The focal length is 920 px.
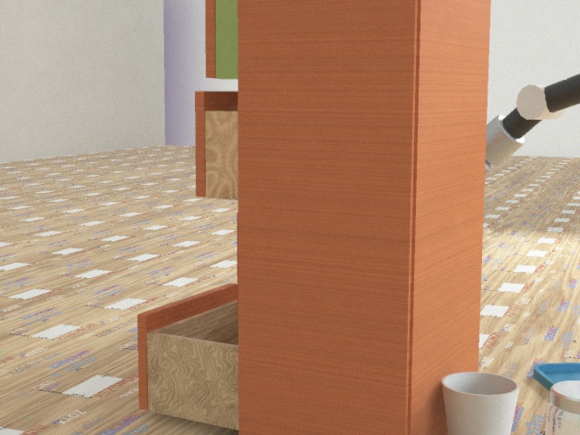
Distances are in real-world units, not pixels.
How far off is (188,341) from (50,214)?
1.96 metres

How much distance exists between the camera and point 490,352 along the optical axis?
139.6cm

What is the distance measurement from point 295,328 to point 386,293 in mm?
113

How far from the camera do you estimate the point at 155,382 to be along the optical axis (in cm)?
108.9

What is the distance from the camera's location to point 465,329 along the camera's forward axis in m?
1.06

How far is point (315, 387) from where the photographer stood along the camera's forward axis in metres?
0.96

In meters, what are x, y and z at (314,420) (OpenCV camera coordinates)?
(0.026, 0.213, 0.969)

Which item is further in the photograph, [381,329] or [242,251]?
[242,251]

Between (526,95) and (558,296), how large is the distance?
0.45 meters

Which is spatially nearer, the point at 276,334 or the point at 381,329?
the point at 381,329

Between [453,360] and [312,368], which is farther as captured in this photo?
[453,360]

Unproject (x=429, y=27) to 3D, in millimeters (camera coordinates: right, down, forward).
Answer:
(134, -184, 889)

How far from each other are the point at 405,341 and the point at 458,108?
25.9 centimetres

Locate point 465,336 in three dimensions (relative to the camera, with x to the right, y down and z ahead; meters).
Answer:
(0.203, 0.138, 1.064)

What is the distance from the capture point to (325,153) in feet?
3.04

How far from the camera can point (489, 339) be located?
1467 mm

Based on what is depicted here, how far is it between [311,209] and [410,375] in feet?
0.64

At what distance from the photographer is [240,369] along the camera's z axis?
3.301 ft

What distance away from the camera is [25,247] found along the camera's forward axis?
90.04 inches

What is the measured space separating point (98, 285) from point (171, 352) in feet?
2.68

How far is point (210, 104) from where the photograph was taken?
40.13 inches
